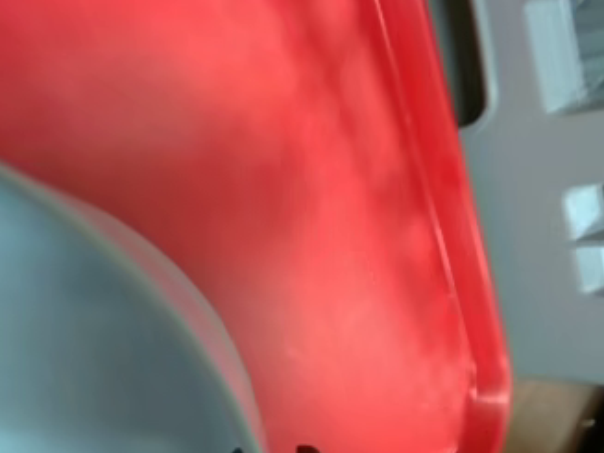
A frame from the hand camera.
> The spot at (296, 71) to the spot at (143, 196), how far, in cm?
I'd say 8.1 cm.
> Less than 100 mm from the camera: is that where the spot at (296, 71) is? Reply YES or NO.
NO
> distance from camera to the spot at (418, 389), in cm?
Estimated at 28.5 cm.
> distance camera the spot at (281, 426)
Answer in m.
It's about 0.213 m away.
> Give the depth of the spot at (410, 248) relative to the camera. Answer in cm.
I'd say 28.1 cm.
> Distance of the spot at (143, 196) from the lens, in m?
That's 0.174 m.
